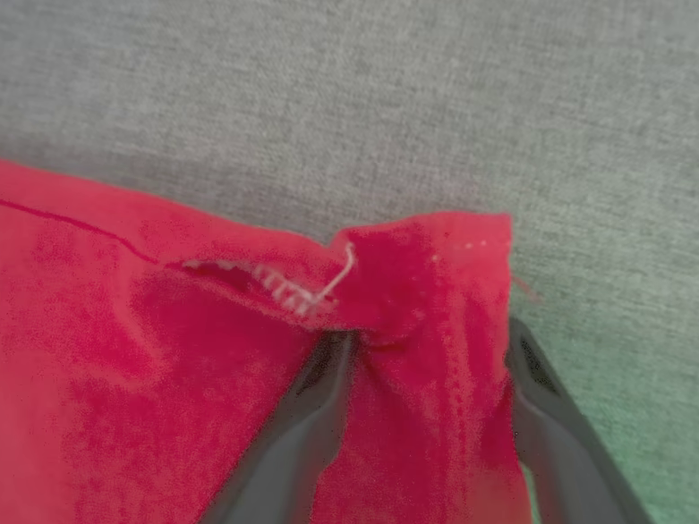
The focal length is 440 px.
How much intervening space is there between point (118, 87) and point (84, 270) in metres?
0.045

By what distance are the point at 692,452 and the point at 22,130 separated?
17.5cm

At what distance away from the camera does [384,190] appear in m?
0.102

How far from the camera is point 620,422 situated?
0.090 m

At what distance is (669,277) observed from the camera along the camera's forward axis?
90 millimetres

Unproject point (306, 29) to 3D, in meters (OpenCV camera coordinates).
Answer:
(-0.010, -0.057, 0.109)

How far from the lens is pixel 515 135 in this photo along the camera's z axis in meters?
0.098

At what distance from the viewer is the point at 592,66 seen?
9.8 centimetres

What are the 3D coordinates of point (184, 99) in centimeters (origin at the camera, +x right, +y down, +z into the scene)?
(-3.9, -3.9, 11.1)

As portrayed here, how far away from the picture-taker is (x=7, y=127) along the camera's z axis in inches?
4.66

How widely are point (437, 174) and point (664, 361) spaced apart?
0.066 meters

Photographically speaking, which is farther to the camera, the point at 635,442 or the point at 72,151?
the point at 72,151

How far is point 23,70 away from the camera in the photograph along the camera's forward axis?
119 millimetres

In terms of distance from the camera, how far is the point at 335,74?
106 mm

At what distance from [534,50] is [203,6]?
0.083 m

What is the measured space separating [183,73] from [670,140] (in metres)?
0.118

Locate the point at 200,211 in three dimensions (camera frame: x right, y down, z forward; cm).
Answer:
(-3.4, -1.2, 10.7)

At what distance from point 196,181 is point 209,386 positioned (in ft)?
0.154

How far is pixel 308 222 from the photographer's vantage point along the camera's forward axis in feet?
0.339
